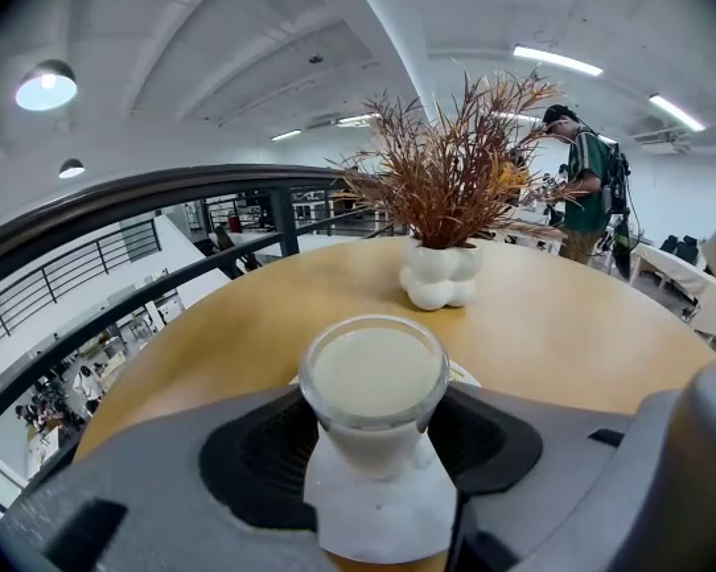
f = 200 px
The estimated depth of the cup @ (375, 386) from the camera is 66mm.
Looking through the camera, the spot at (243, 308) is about 256mm away.
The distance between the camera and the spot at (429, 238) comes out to 199mm.
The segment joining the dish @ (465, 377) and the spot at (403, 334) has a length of 95mm.
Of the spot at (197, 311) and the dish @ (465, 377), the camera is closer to the dish @ (465, 377).
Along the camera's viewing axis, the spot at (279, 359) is 174mm out.
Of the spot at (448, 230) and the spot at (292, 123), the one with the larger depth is the spot at (292, 123).
